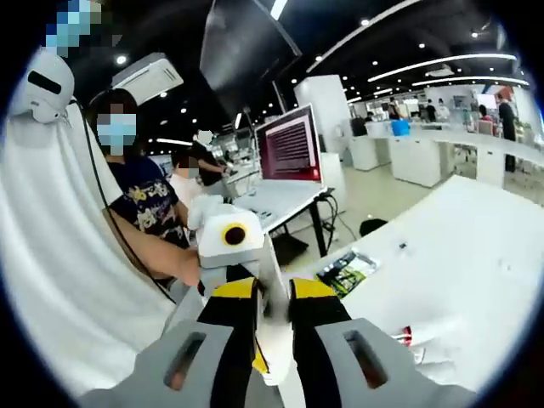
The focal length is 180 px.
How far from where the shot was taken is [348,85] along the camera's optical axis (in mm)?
4293

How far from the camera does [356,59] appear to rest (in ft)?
9.763

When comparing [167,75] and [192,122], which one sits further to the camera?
[192,122]

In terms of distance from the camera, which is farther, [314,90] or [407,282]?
[314,90]

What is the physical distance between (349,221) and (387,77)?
510.7 cm

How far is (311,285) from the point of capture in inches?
3.82

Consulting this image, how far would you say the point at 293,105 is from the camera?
5176mm

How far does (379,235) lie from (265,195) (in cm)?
39.8

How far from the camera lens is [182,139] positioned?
4.464 meters

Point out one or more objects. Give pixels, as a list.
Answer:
- tall white plastic tube [270, 285]

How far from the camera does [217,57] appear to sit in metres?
0.469

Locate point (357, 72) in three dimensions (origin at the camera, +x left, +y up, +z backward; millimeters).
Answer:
(-2434, 3726, -3823)

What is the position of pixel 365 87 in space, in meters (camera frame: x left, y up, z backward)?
(-2.876, 3.546, -4.241)

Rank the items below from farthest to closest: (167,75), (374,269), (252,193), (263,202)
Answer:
(167,75), (252,193), (263,202), (374,269)

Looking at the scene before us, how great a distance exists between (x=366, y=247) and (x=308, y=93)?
14.979ft

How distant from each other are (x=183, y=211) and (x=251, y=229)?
22.31 inches

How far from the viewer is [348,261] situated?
17.49 inches

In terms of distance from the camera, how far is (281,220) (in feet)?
1.358
